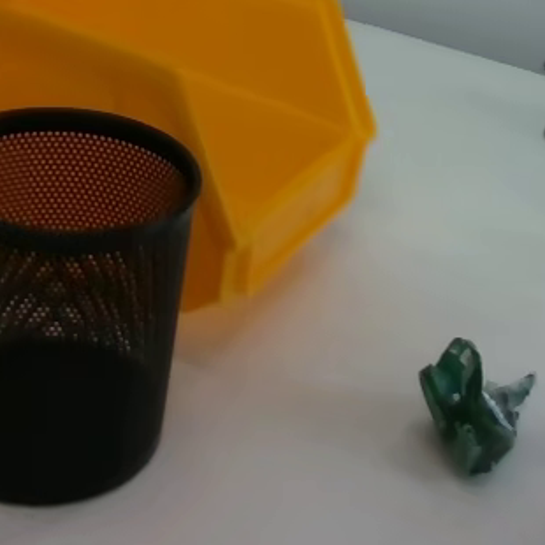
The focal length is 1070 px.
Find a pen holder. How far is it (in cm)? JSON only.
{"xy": [58, 299], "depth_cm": 31.3}
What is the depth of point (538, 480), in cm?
39.9
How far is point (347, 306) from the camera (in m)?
0.48
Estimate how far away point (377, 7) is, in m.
0.88
